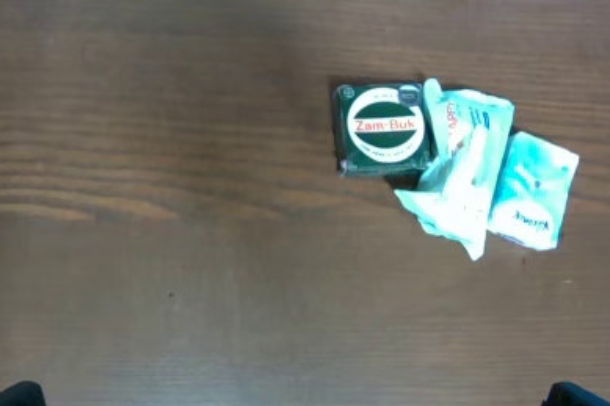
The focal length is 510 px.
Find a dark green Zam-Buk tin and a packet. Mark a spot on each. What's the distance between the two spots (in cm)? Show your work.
Dark green Zam-Buk tin: at (384, 138), depth ≈ 36.1 cm
Packet: at (541, 163), depth ≈ 36.5 cm
Difference in the image plane ≈ 11.5 cm
Depth difference = 36.5 - 36.1 = 0.4 cm
Distance = sqrt(difference in the image plane^2 + depth difference^2) = sqrt(11.5^2 + 0.4^2) = 11.5 cm
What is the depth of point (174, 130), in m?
0.37
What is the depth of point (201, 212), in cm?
36.5
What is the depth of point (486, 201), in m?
0.35
